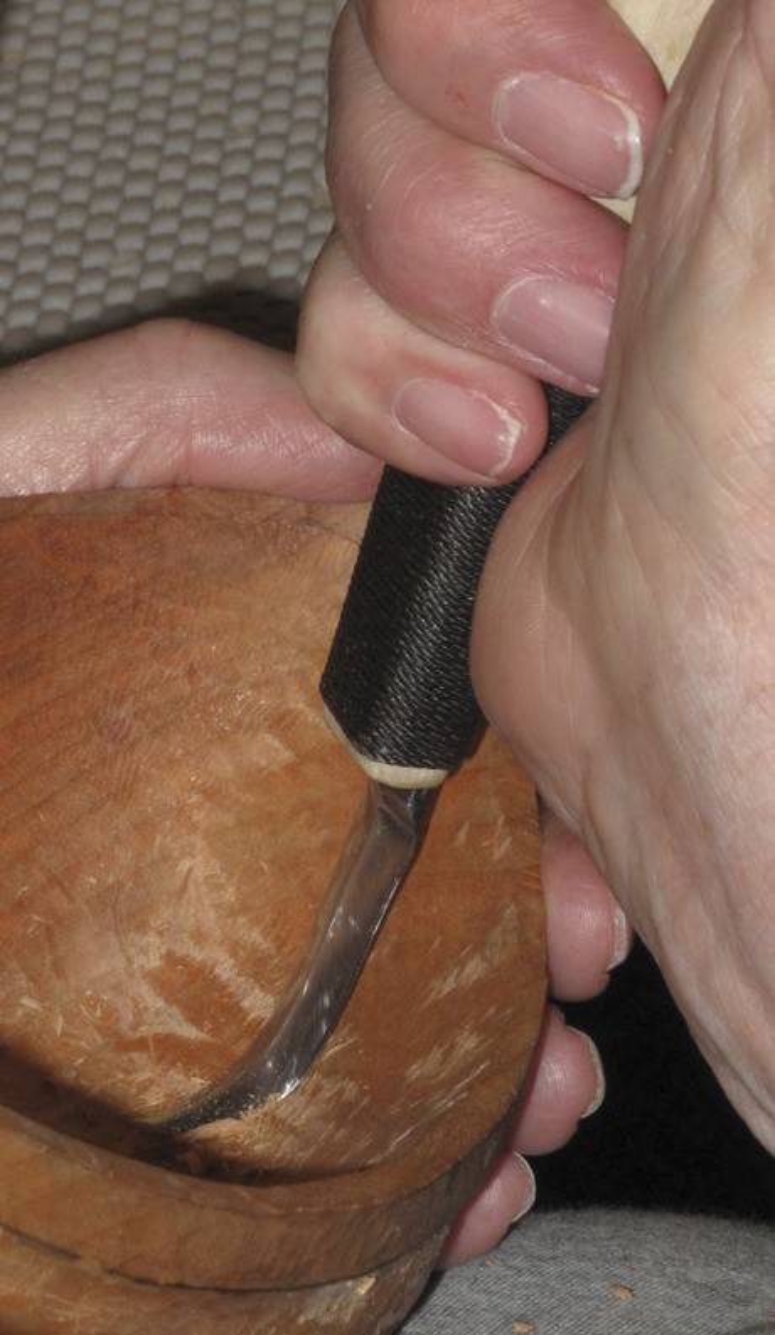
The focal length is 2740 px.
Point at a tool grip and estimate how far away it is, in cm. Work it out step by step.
Position in the image: (418, 623)
Endpoints: (374, 775), (550, 388)
Apparent size = sqrt((550 - 374)^2 + (775 - 388)^2) = 425 px
Real size: about 3.9 cm
Depth = focal length * real size / apparent size = 2740 * 3.9 / 425 = 25.1 cm
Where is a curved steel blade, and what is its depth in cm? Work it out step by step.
Position in the image: (322, 958)
Endpoints: (177, 1133), (423, 790)
Apparent size = sqrt((423 - 177)^2 + (1133 - 790)^2) = 422 px
Real size: about 4.3 cm
Depth = focal length * real size / apparent size = 2740 * 4.3 / 422 = 27.9 cm
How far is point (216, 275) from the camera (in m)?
0.35
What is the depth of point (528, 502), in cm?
24.0
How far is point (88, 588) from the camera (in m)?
0.28
